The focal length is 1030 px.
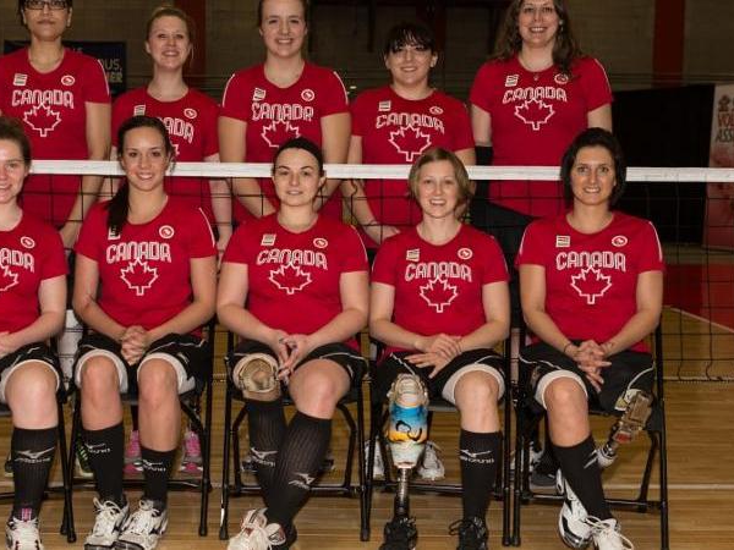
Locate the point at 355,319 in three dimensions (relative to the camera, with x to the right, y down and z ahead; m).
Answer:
(-0.04, 0.15, 3.36)

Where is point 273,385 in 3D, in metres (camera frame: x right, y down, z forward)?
(-0.29, 0.34, 3.17)

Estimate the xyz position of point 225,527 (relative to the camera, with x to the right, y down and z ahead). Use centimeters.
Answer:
(-45, 81, 329)

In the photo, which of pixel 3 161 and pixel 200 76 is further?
pixel 200 76

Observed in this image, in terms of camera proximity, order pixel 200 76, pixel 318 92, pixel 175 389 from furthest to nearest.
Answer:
pixel 200 76 > pixel 318 92 > pixel 175 389

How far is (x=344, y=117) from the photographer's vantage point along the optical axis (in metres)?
3.97

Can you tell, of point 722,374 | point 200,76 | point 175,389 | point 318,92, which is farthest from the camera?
point 200,76

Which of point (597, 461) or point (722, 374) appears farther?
point (722, 374)

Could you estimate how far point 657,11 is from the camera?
17058 mm

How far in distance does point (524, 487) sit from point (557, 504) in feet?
0.43

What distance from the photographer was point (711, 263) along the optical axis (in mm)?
13080

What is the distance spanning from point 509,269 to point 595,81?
30.6 inches

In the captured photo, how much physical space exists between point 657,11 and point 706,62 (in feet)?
3.84

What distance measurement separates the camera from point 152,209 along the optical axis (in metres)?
3.46

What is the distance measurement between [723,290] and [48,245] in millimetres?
8386

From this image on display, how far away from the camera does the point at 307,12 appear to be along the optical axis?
394 cm

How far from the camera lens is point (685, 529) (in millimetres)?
3508

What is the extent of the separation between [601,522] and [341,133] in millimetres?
1737

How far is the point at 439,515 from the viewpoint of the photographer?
363cm

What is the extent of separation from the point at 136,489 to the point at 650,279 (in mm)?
1934

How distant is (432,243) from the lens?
11.3 ft

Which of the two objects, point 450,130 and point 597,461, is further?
point 450,130

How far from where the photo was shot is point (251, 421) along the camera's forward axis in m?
3.28
